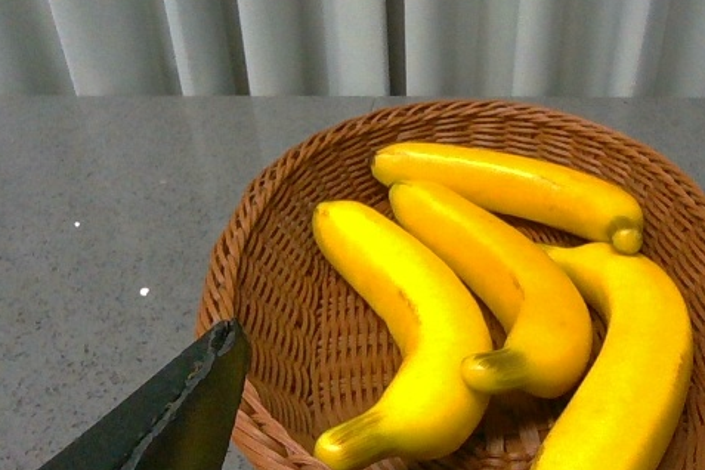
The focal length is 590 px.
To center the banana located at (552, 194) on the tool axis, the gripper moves 73 millimeters right and 110 millimeters down.
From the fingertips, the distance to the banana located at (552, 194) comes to 274 millimeters.
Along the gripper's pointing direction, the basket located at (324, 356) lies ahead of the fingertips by 139 millimeters.
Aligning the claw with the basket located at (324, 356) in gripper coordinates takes 56 millimeters left and 146 millimeters down.
